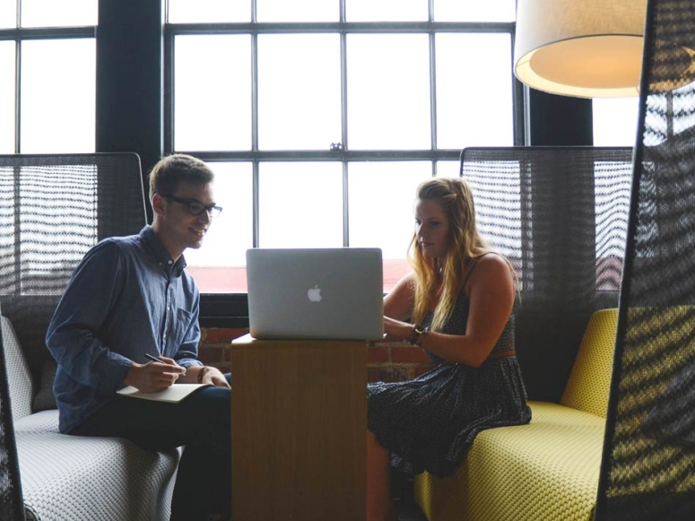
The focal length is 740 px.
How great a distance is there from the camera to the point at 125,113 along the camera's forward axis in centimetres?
308

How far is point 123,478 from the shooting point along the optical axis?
1791 mm

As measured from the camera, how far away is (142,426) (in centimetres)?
196

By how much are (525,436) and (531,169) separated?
120 centimetres

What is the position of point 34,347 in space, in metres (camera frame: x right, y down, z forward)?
(-1.13, 0.31, 2.61)

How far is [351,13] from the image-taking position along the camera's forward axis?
3.24 metres

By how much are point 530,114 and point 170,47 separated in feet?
5.13

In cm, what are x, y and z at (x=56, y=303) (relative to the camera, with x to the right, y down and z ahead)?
(-107, 16, 267)

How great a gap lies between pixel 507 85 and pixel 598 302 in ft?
3.55

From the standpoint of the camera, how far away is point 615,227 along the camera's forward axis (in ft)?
8.90

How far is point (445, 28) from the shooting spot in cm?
325

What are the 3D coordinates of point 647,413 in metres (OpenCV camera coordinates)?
(0.45, 0.23, 1.13)

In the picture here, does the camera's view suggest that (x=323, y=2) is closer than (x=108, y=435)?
No

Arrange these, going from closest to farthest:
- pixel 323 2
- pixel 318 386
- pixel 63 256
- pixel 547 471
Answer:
pixel 547 471, pixel 318 386, pixel 63 256, pixel 323 2

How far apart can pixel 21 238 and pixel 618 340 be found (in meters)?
2.29

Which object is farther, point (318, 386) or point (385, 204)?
point (385, 204)

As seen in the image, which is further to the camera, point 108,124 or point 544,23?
point 108,124

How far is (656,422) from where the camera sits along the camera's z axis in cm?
113

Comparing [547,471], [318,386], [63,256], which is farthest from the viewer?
[63,256]

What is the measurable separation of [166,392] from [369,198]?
149cm

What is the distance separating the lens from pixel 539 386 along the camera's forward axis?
2.71 m

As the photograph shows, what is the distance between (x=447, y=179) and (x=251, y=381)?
3.06ft

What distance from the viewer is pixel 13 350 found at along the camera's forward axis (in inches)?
98.6
